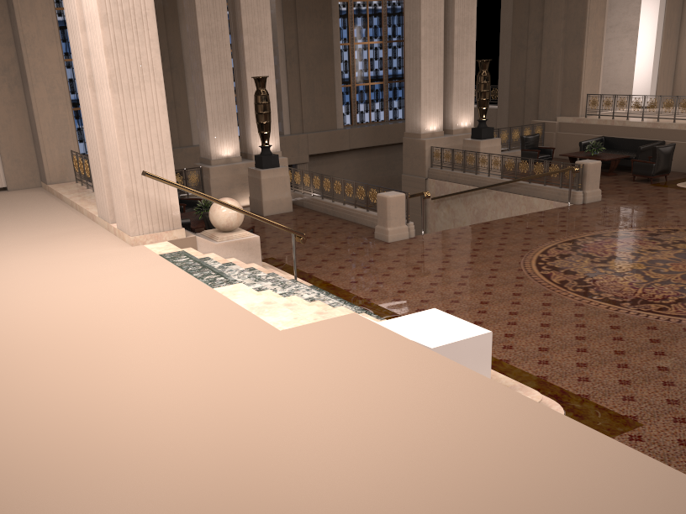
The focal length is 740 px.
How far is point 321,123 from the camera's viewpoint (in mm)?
25734

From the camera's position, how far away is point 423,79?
1941cm

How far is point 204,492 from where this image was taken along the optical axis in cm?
394

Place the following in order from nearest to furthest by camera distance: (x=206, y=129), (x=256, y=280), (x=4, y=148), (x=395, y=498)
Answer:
1. (x=395, y=498)
2. (x=256, y=280)
3. (x=4, y=148)
4. (x=206, y=129)

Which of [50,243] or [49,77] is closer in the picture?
[50,243]

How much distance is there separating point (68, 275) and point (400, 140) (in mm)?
19988

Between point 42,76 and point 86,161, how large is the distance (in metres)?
2.04

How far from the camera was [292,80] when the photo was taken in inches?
981

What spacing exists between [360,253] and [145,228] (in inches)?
161

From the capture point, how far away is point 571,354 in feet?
26.4

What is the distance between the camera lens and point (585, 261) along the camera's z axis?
11.6 metres

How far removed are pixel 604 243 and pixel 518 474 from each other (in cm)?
929

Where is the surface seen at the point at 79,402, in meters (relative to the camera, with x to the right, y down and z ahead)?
(-1.88, 1.03, 5.12)

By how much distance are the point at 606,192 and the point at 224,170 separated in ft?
27.4

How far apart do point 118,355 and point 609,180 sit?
1481 cm

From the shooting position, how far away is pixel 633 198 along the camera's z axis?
15909 mm

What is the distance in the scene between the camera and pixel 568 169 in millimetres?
15311

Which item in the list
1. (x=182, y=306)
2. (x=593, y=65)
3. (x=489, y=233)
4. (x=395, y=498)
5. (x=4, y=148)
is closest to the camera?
(x=395, y=498)

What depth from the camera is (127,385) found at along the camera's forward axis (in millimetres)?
5377

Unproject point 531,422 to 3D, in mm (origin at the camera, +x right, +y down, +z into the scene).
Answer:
(1183, 1034, 4602)

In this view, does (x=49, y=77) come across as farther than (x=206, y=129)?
No

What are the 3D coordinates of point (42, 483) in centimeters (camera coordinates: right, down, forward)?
(-174, 130, 409)

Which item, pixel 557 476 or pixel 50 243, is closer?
pixel 557 476
